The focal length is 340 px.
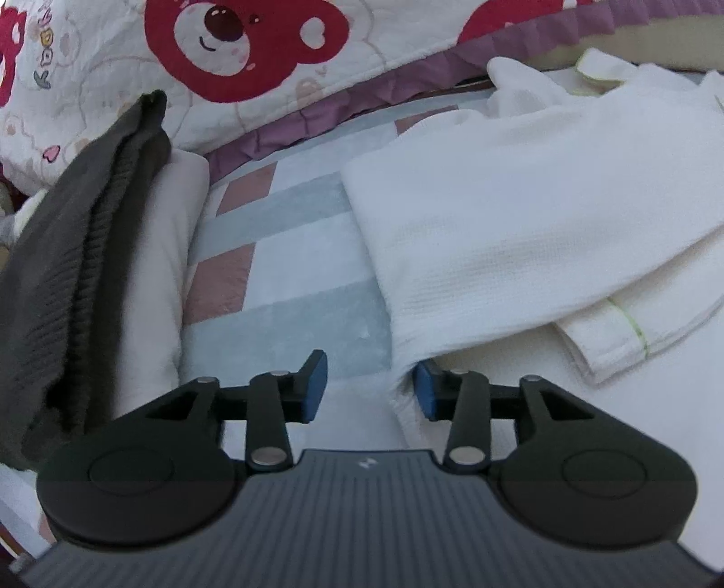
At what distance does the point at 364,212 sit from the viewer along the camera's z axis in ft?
0.695

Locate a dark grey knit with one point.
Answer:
(77, 253)

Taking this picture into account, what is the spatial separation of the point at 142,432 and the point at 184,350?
193 mm

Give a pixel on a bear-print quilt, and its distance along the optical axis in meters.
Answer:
(272, 68), 0.339 meters

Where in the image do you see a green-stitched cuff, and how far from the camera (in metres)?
[629,326], 0.122 metres

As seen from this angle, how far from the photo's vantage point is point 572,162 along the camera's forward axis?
7.05 inches

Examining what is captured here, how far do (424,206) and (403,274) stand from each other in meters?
0.052

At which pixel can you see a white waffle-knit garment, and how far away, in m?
(521, 217), 0.162 m

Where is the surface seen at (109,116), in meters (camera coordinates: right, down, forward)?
(-0.397, -0.263, 0.345)

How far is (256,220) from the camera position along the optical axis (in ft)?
0.959

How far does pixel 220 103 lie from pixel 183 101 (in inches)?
2.32

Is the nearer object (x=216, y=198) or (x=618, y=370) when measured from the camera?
(x=618, y=370)

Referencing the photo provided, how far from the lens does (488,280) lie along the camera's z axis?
149 millimetres

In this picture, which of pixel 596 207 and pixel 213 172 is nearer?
pixel 596 207

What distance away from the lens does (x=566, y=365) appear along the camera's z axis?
0.436 ft

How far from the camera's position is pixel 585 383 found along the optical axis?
12.6 centimetres

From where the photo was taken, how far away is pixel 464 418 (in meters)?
0.076

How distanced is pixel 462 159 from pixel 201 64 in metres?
0.360

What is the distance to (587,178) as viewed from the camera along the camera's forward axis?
166 mm

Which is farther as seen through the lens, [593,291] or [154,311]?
[154,311]

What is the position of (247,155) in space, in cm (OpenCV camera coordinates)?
(-15.9, -17.2, 39.2)
